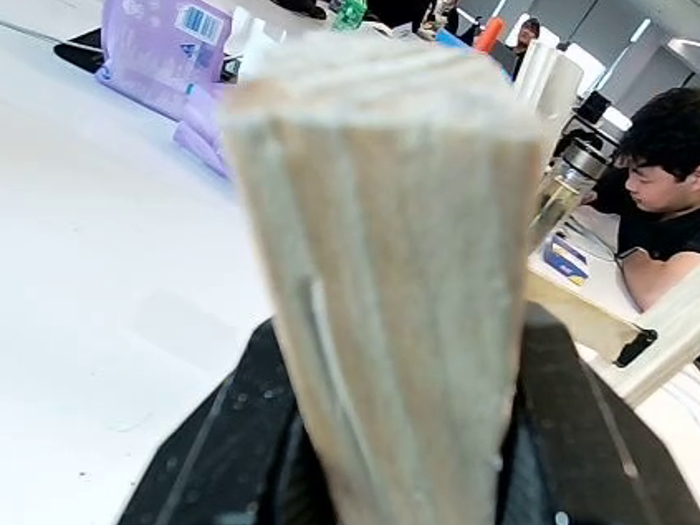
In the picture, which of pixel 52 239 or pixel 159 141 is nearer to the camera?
pixel 52 239

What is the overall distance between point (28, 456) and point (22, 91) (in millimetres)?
321

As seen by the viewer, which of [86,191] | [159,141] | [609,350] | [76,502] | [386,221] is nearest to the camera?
[386,221]

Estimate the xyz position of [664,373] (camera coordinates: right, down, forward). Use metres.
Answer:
(0.173, 0.061, 0.259)

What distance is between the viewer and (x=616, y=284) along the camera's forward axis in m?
0.860

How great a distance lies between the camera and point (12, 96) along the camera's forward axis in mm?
413

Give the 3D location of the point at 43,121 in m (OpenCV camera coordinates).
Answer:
(-0.228, -0.106, 0.408)

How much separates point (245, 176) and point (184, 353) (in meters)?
0.260

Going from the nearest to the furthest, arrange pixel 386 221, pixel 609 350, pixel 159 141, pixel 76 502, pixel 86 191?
pixel 386 221, pixel 76 502, pixel 609 350, pixel 86 191, pixel 159 141

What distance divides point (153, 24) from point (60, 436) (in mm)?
374

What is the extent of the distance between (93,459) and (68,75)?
15.09 inches

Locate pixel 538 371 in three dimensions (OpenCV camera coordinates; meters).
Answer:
(0.024, 0.014, 0.061)

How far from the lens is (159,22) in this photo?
0.465 meters

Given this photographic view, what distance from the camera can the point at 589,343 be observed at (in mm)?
279

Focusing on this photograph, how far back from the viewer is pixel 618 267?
37.57 inches

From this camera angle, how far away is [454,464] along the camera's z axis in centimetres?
6.1

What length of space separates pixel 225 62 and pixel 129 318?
30.1cm

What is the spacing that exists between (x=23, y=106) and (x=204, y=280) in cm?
20.3

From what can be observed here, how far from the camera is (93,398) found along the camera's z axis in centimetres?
24.8

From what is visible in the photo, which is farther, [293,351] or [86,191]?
[86,191]

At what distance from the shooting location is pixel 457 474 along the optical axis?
62 millimetres

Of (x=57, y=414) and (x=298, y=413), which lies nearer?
(x=298, y=413)

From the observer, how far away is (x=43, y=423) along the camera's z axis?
229mm
